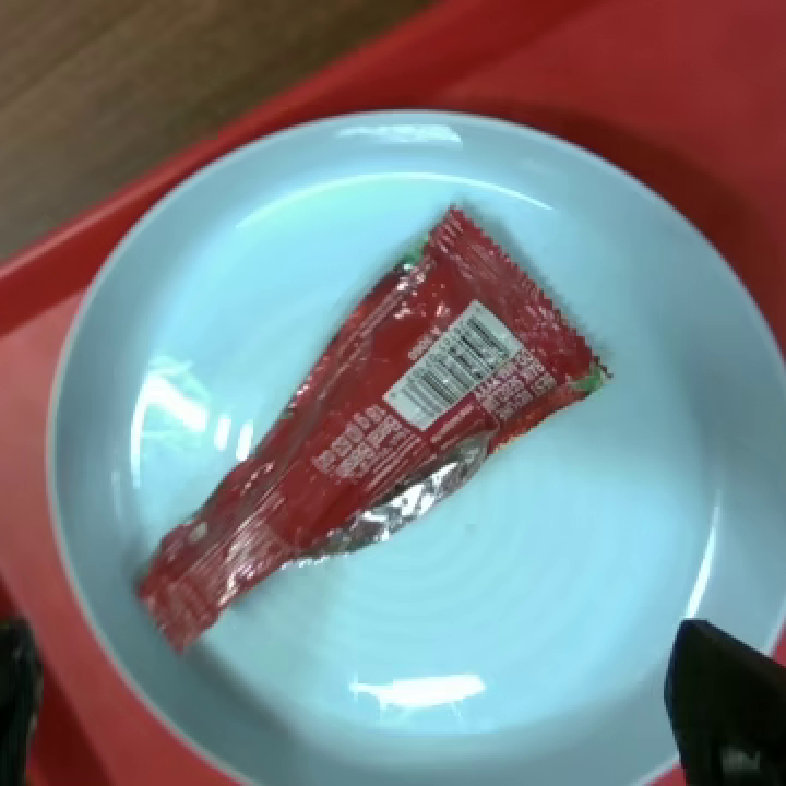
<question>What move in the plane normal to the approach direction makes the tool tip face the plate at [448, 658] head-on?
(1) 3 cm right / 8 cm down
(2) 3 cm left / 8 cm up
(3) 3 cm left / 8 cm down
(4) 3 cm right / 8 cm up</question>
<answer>1</answer>
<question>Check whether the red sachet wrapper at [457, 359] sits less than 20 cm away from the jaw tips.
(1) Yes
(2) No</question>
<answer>1</answer>
